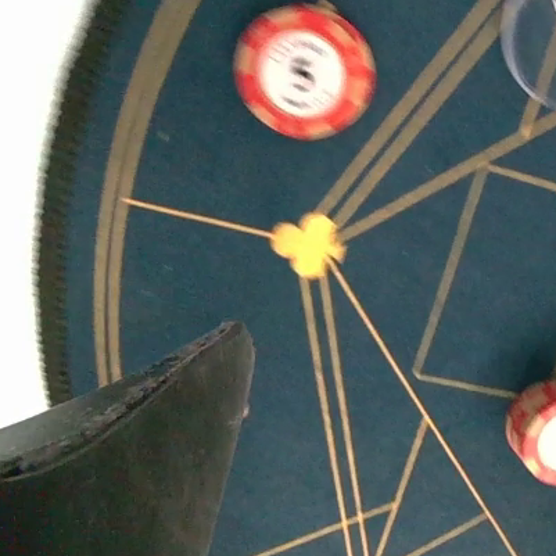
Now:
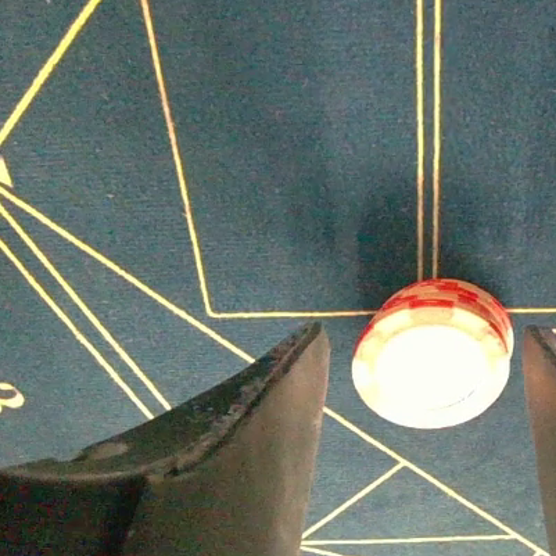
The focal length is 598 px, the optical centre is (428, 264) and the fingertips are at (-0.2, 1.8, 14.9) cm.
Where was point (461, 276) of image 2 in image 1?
out of view
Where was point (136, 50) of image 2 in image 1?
[459, 208]
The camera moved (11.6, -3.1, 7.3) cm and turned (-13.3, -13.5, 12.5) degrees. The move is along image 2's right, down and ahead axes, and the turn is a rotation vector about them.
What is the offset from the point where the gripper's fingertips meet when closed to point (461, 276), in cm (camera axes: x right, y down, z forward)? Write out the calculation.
In image 1: out of view, so can't triangulate
Depth by eye ≈ 16.4 cm
Right of the camera = (x − centre x) × depth / focal length = (461 − 428) × 16.4 / 598 = 0.9 cm
Down from the camera = (y − centre y) × depth / focal length = (276 − 264) × 16.4 / 598 = 0.3 cm
From the fingertips = (right, down, depth) − fingertips = (0.9, 0.3, 16.4) − (-0.2, 1.8, 14.9) = (1.1, -1.5, 1.5) cm
Between the fingers? no
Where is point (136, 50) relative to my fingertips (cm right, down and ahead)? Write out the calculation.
In image 1: (459, 208)
Lens distortion: small
Without the rotation = (459, 208) rotated by (13.3, 13.5, -12.5) degrees = (579, 35)
Shift in x = 579 − 136 = 443 px
Pixels from centre = 579 − 428 = 151 px
Depth = (focal length × move right − pixels from centre × move ahead) / shift = (598 × 11.6 − 151 × 7.3) / 443 = (6936.8 − 1102.3) / 443 = 5834.5 / 443 = 13.2 cm
Right of the camera = (x − centre x) × depth / focal length = (136 − 428) × 13.2 / 598 = -6.4 cm
Down from the camera = (y − centre y) × depth / focal length = (50 − 264) × 13.2 / 598 = -4.7 cm
From the fingertips = (right, down, depth) − fingertips = (-6.4, -4.7, 13.2) − (-0.2, 1.8, 14.9) = (-6.2, -6.5, -1.7) cm
Between the fingers? no
